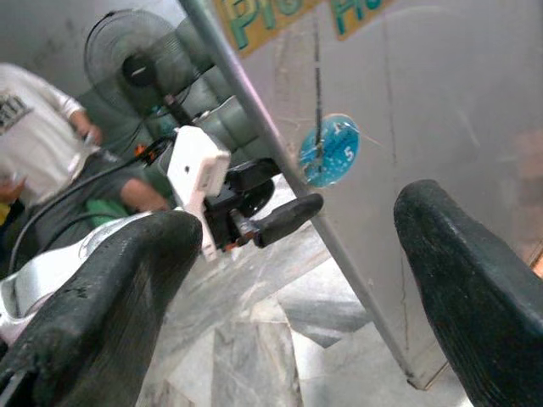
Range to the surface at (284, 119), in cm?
Around 27.8 cm.
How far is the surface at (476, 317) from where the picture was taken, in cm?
Somewhere near 6.3 cm.
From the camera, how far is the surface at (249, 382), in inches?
It's 38.2 in away.
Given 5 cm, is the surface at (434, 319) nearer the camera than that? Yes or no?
no
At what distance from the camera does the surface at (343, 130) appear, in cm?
The surface at (343, 130) sits about 30.7 cm away.
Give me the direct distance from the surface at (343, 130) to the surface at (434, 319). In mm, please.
I get 247 mm.
